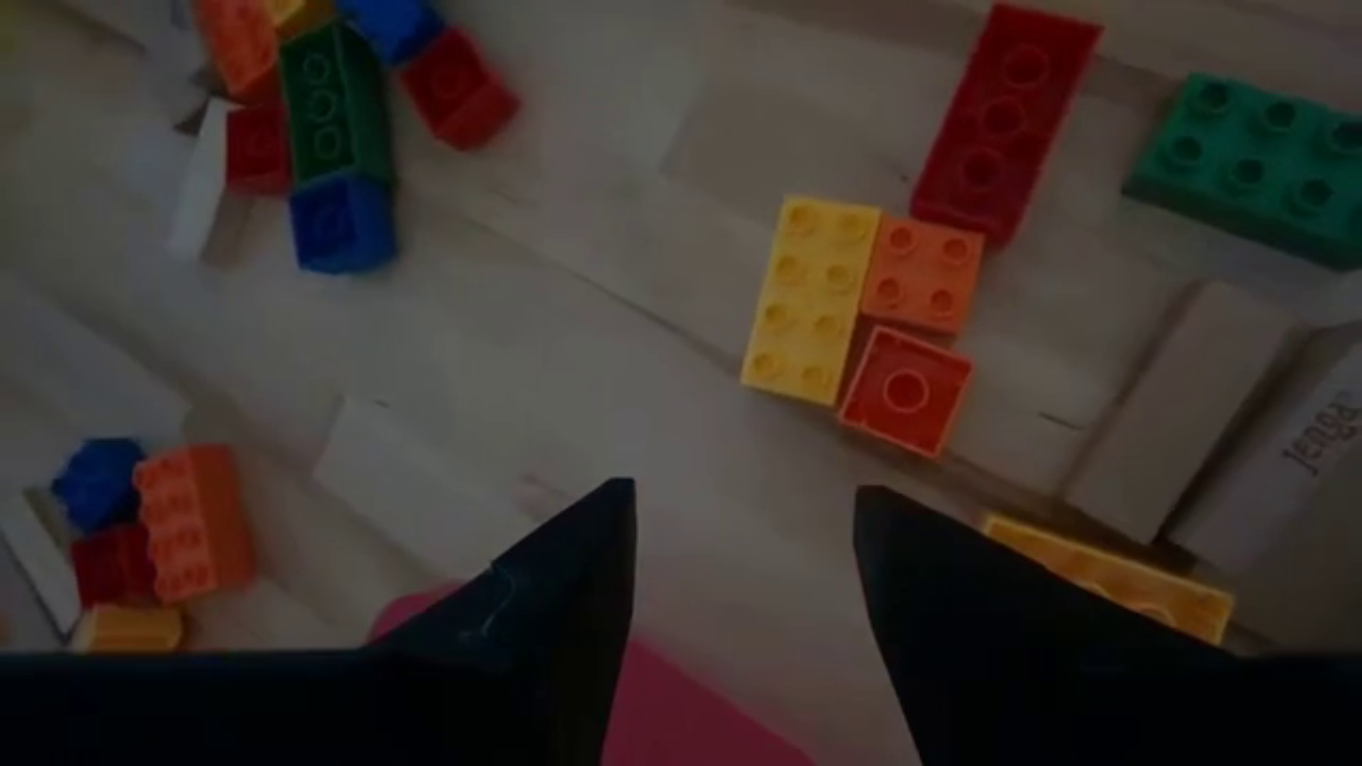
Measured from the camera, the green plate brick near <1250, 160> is 19 centimetres away.
